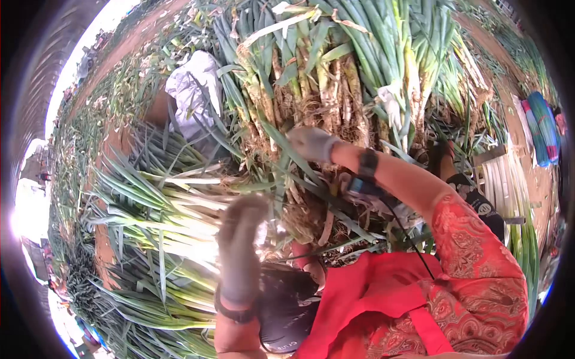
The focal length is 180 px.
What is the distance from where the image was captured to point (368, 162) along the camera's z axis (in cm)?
32.9

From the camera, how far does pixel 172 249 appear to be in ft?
1.94

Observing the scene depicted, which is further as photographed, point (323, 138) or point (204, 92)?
point (204, 92)

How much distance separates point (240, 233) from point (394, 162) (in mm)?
290

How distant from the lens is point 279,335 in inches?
11.08

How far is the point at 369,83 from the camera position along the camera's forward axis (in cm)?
43.3

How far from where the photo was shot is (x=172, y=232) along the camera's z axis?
590mm

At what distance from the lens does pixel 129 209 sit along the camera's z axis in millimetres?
543

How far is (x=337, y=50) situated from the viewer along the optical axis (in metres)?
0.43

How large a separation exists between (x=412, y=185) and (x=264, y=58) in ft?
1.94

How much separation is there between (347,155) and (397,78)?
1.040ft

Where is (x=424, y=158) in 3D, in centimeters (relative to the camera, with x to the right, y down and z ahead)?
(53.3, -7.3, 59.8)

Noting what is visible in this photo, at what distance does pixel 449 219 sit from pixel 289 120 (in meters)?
0.52

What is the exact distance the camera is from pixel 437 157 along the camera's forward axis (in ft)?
2.00

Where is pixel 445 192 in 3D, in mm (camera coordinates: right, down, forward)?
(273, 28, 240)

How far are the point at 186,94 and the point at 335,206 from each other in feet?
3.20

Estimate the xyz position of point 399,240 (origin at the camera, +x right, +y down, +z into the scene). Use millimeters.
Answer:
(407, 240, 577)

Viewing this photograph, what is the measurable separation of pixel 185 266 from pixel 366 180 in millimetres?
741

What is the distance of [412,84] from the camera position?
1.474 ft
